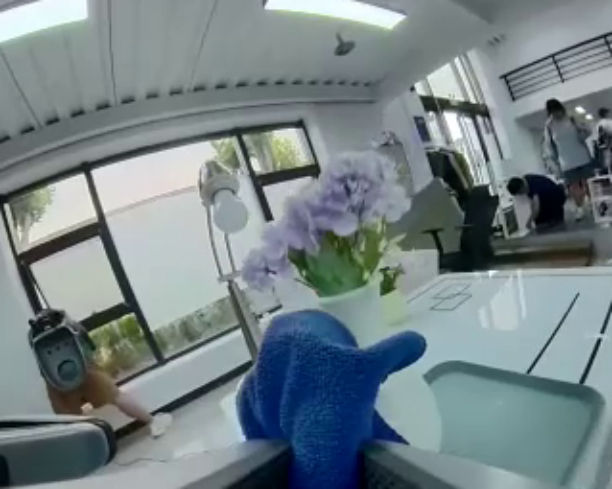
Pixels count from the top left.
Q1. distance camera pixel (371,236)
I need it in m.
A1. Roughly 0.215 m.

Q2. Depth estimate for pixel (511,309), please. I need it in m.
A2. Estimated at 0.502 m.

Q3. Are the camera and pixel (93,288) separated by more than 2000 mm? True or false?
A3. True.

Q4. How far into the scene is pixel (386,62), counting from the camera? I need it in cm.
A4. Roughly 349.9 cm from the viewpoint.

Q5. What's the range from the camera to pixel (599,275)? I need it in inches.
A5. Close to 18.5 in.

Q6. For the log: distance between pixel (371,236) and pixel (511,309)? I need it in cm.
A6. About 48.8 cm.

